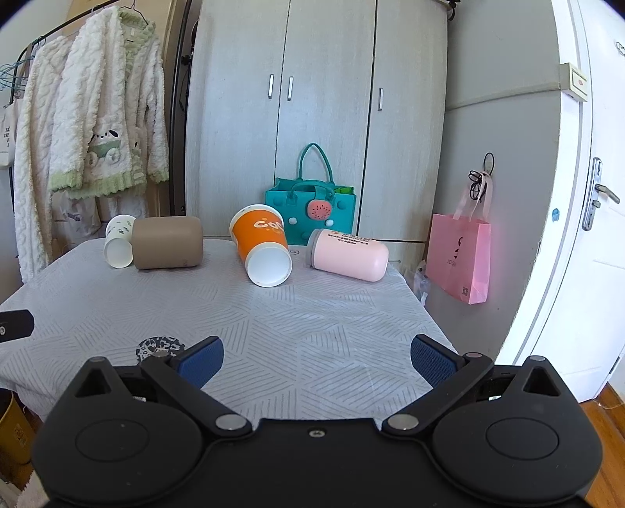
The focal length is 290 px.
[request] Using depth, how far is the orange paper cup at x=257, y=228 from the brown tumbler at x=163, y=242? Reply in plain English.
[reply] Straight-line distance, the orange paper cup at x=257, y=228 to the brown tumbler at x=163, y=242: 13.2 cm.
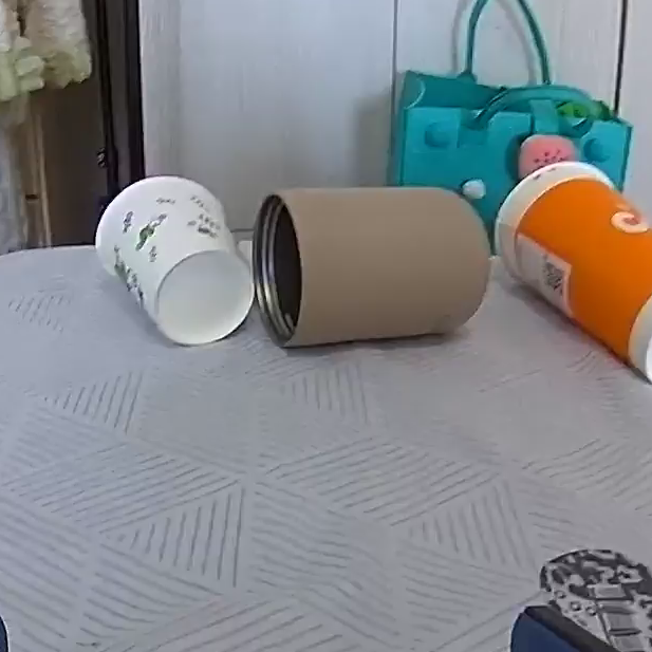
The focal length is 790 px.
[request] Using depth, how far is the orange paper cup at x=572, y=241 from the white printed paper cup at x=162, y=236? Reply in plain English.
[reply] Straight-line distance, the orange paper cup at x=572, y=241 to the white printed paper cup at x=162, y=236: 21.3 cm.
